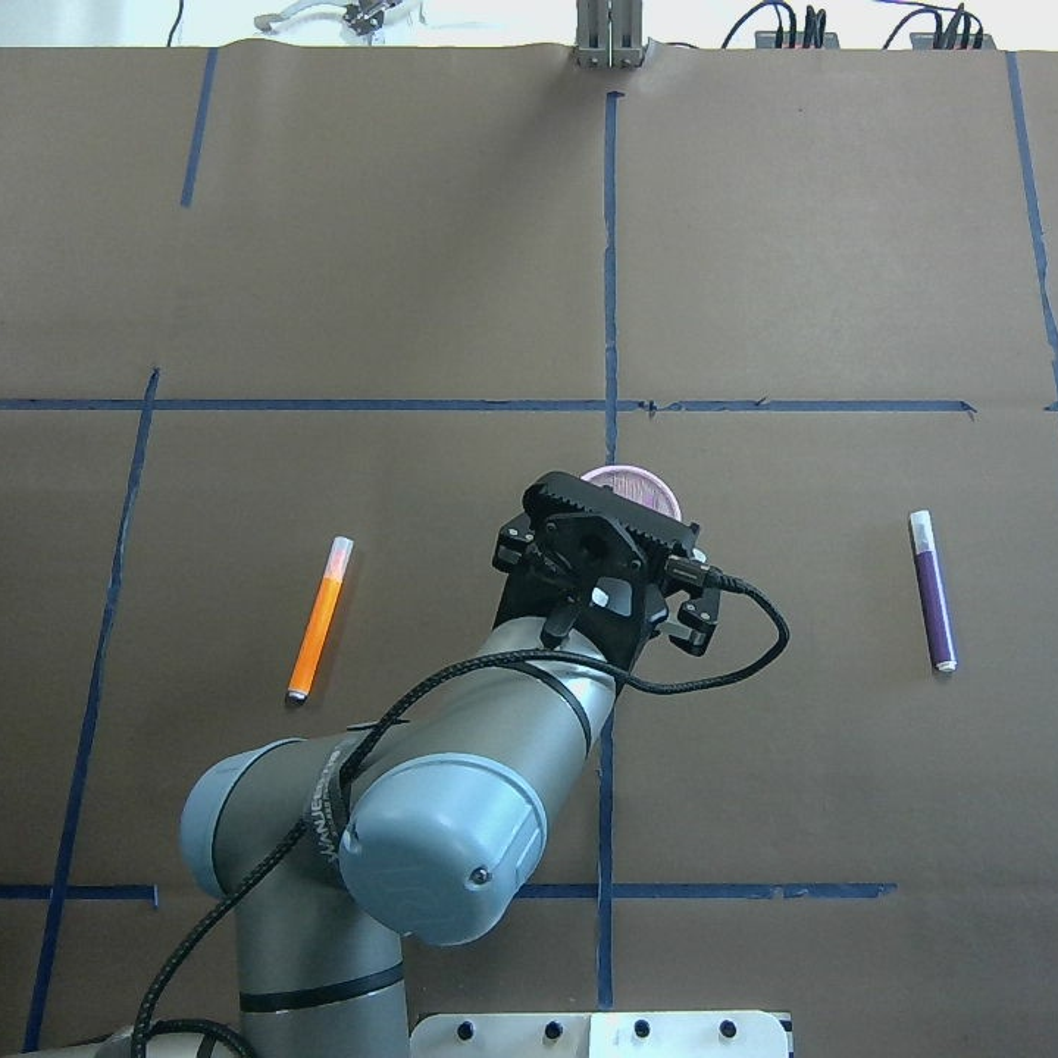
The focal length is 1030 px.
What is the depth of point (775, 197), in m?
0.980
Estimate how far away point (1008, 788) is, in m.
0.787
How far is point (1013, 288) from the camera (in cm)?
94.1
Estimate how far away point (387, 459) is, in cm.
88.1
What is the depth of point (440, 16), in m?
1.190
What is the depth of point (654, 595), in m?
0.608
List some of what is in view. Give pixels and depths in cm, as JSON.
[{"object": "black power strip", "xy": [785, 34], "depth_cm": 112.8}, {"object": "aluminium frame post", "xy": [609, 33], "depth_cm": 99.3}]
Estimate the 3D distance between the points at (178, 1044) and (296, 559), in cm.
44.0
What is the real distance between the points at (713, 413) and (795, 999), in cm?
46.9
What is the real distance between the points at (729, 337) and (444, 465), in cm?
27.9
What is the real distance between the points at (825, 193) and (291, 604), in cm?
61.7
